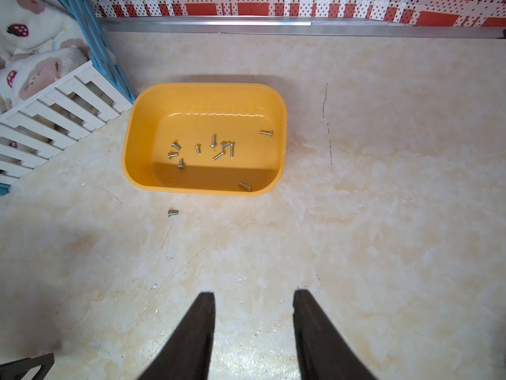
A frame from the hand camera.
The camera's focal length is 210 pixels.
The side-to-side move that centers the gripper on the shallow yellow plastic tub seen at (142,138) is 184 millimetres to the left.
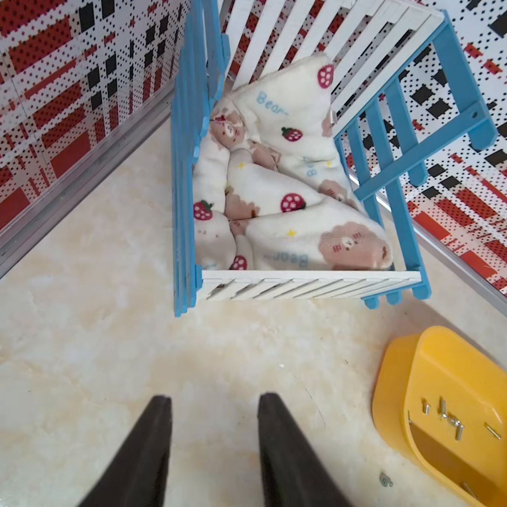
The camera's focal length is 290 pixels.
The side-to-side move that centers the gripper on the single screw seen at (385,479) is 218 millimetres to the right.
